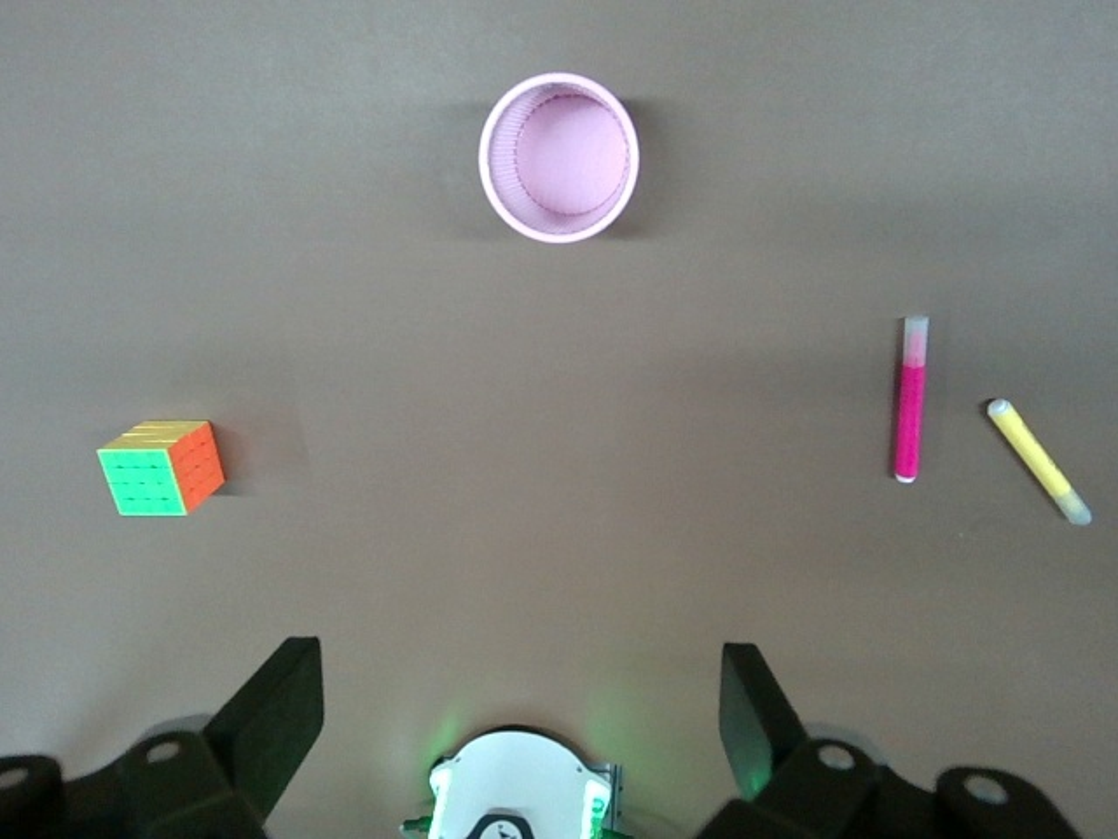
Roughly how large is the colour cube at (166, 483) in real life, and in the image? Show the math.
Real size ≈ 8.5 cm
Endpoints: (151, 422), (175, 517)
Apparent size = √((175 - 151)² + (517 - 422)²) = 98 px
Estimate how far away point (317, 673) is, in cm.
14.9
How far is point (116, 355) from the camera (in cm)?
55.8
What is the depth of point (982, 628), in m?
0.590
